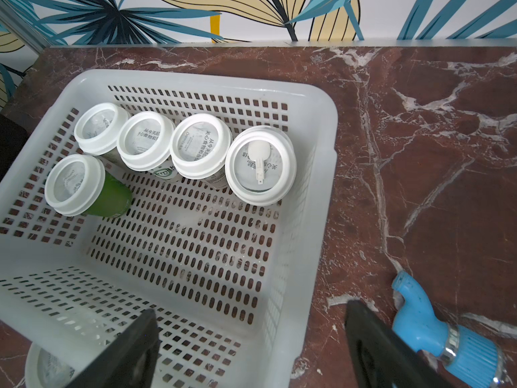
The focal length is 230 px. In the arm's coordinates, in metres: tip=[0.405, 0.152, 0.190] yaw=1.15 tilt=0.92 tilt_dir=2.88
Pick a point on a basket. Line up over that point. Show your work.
Basket: pixel (208, 258)
Where the gripper would land: (274, 306)
Offset right in the picture ≈ -0.090 m
Offset up in the picture ≈ 0.046 m
Picture right, in the arm's axes = (cos(yaw), sin(yaw)) = (cos(1.15), sin(1.15)) = (0.408, 0.913)
Picture up, in the arm's axes = (-sin(yaw), cos(yaw)) = (-0.913, 0.408)
Move = offset right × picture right + offset up × picture up = -0.090 × (0.408, 0.913) + 0.046 × (-0.913, 0.408) = (-0.079, -0.063) m
Target = tip + move = (0.405, 0.152) + (-0.079, -0.063) = (0.326, 0.089) m
Distance to move = √((-0.079)² + (-0.063)²) = 0.101 m
Already lined up (within 0.02 m)? 0.101 ≥ 0.02, so no
